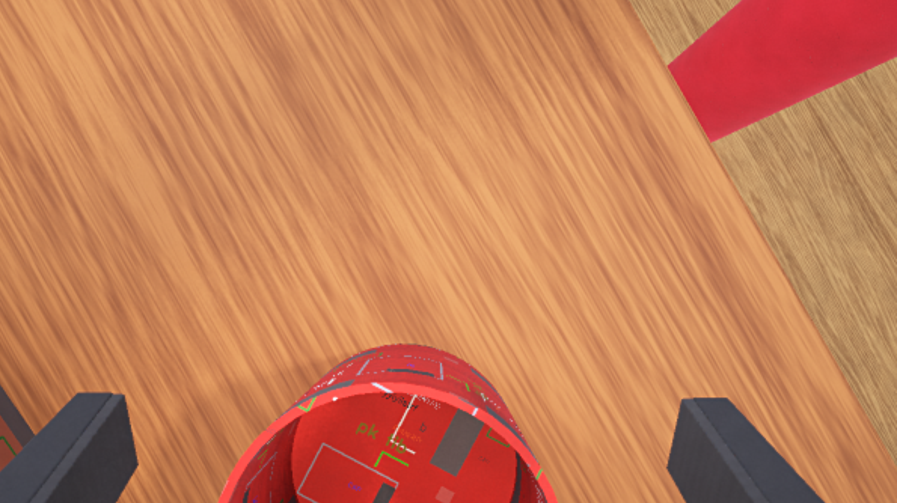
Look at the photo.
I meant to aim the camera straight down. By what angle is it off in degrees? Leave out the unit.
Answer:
2
